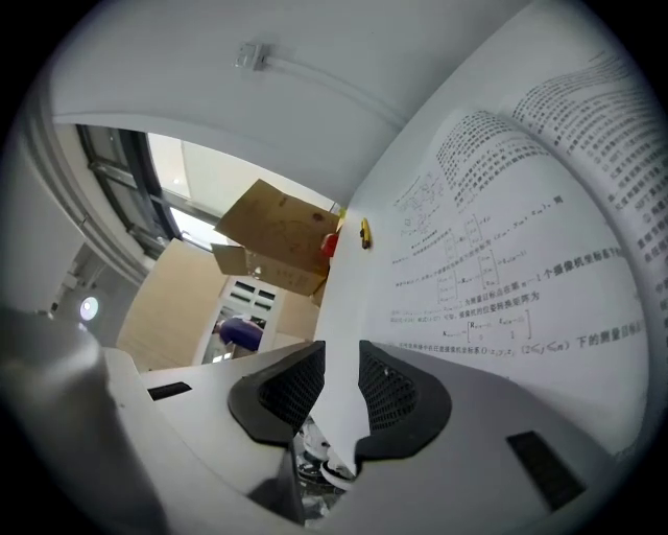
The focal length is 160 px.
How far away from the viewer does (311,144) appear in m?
0.44

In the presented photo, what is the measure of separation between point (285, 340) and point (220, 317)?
0.57 metres

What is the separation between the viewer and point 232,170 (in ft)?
2.90

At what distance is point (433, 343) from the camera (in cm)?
8.9

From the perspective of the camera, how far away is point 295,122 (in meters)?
0.39

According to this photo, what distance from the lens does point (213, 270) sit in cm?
110.9

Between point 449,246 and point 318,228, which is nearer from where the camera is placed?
point 449,246

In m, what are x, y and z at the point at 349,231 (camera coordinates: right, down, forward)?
(0.023, -0.090, 0.392)

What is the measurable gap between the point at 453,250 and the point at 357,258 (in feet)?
0.58

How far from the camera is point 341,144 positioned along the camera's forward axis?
1.423 feet

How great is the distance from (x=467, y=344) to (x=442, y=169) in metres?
0.17

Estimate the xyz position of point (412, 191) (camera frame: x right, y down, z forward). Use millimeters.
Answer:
(93, -96, 180)

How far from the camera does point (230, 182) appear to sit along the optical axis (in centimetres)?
96.7

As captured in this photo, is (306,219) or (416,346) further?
(306,219)

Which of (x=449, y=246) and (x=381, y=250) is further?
(x=381, y=250)

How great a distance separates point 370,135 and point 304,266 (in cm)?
48.1

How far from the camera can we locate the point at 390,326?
13.5 centimetres

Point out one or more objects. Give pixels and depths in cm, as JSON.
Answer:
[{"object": "page", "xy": [480, 272], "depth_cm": 7.5}]
